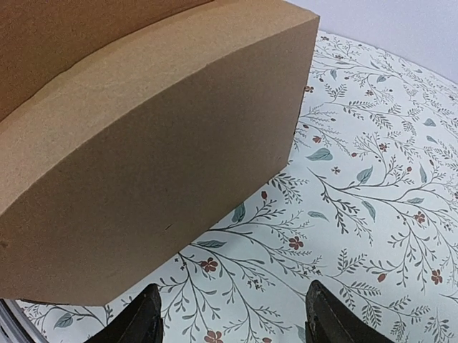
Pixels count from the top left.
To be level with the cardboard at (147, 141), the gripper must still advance 0.040 meters.
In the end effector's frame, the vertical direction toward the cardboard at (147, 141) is up.
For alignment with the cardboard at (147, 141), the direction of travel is left.
